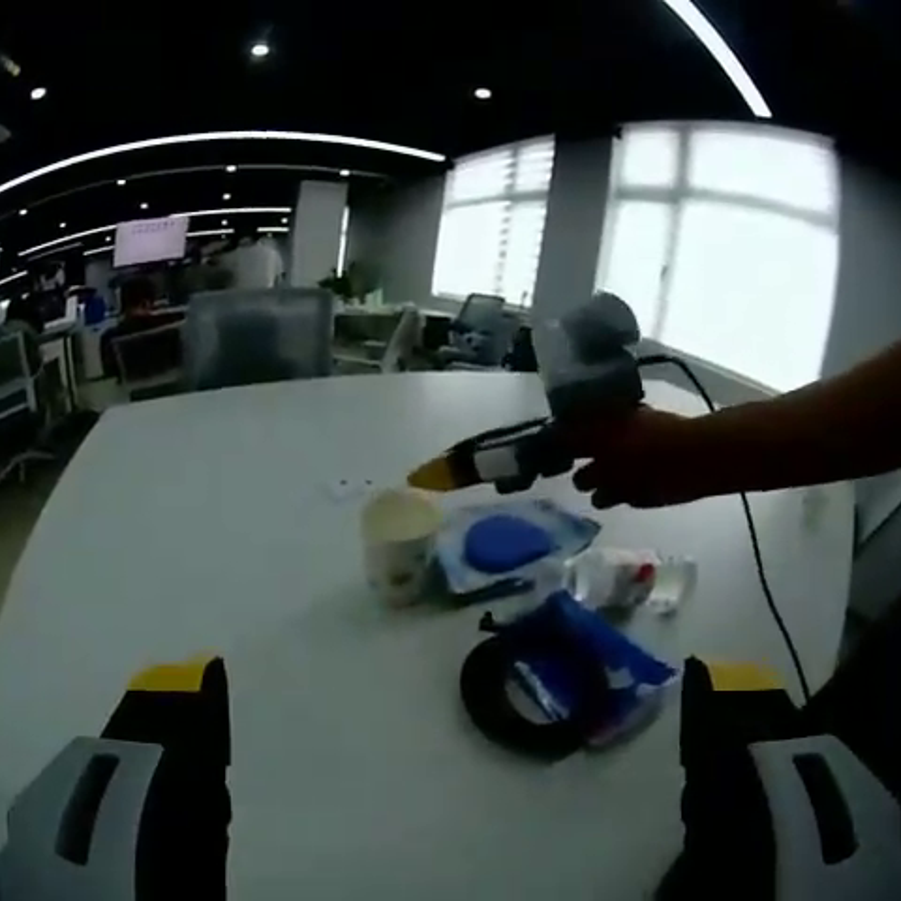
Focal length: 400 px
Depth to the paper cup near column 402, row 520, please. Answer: Around 32.8 cm.
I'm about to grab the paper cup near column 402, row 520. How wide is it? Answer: It's about 5.6 cm across.
